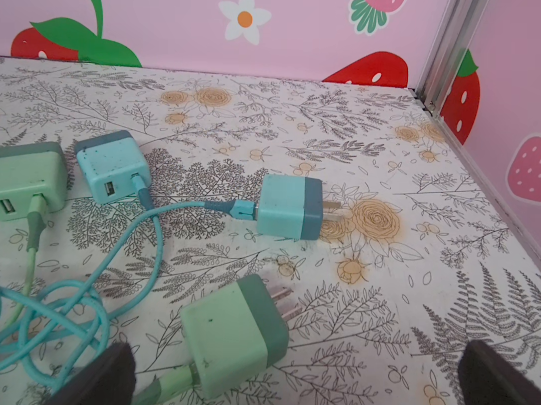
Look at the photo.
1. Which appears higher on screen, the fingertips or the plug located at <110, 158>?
The plug located at <110, 158>.
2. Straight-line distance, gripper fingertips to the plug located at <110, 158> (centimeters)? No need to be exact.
About 21 centimeters.
